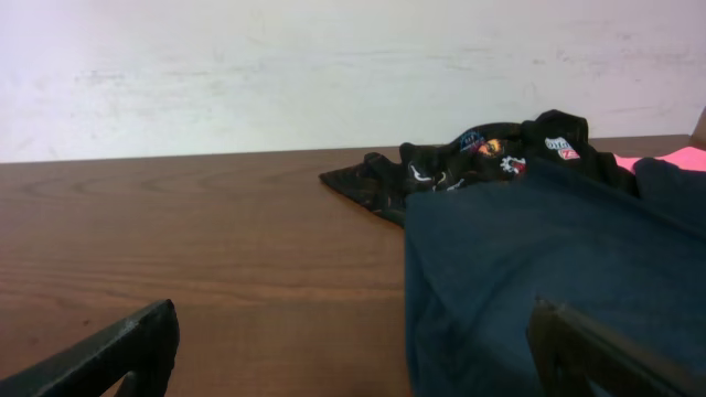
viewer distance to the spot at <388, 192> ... 47.1 centimetres
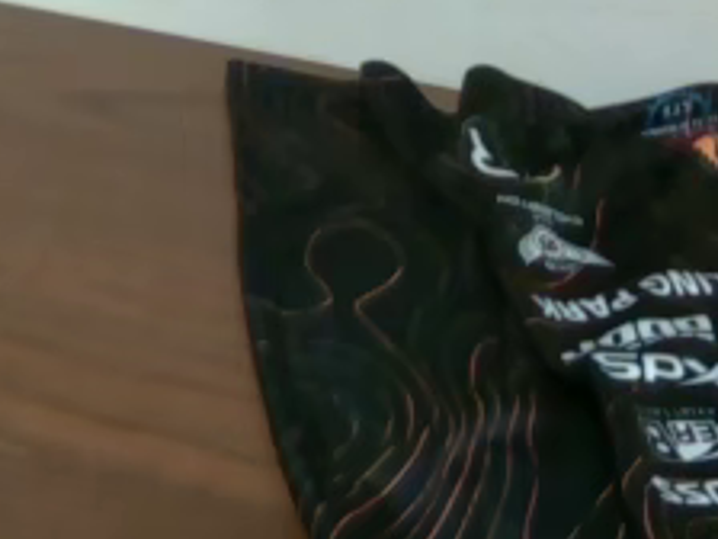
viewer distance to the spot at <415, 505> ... 33.0 centimetres
